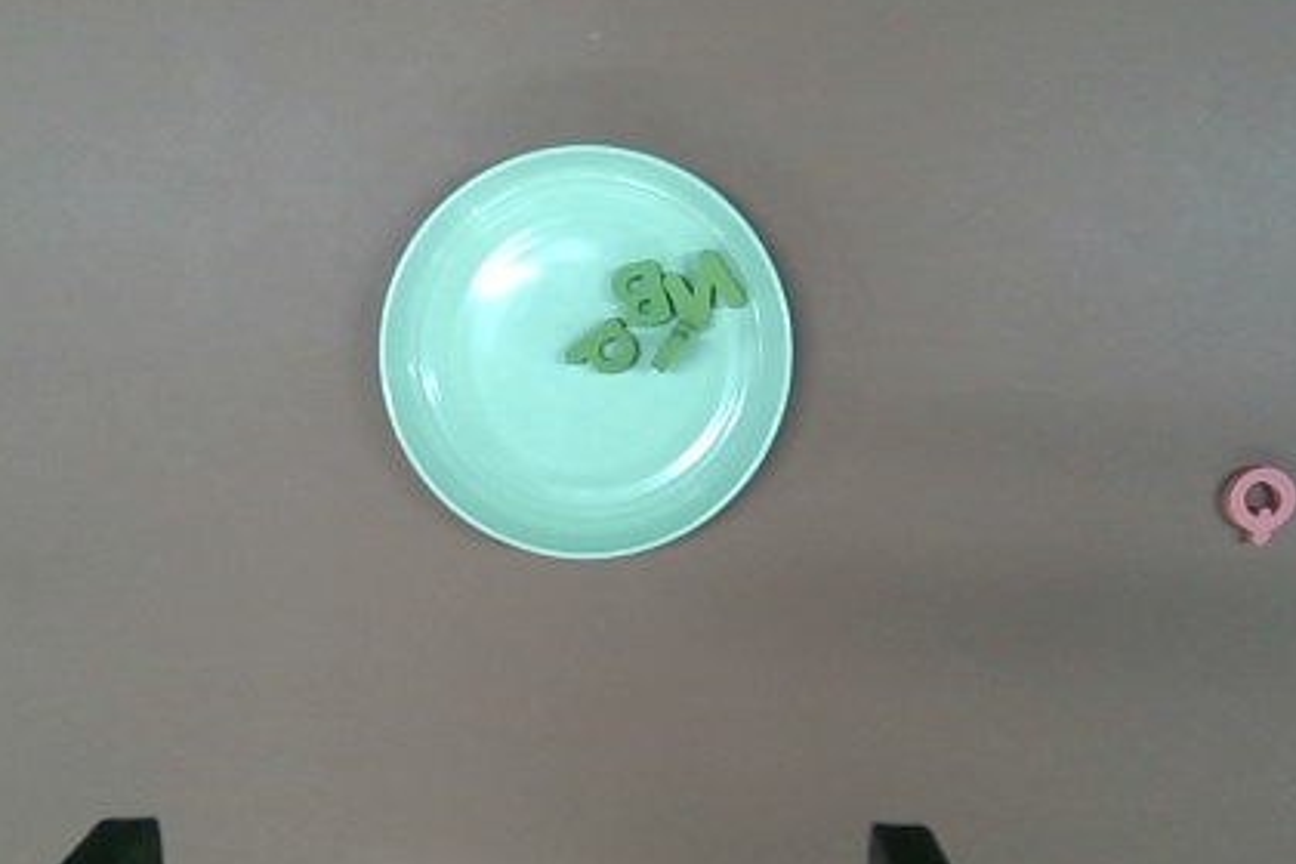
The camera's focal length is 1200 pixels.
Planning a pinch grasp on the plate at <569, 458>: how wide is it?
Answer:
~199 mm
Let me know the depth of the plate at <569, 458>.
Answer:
~605 mm
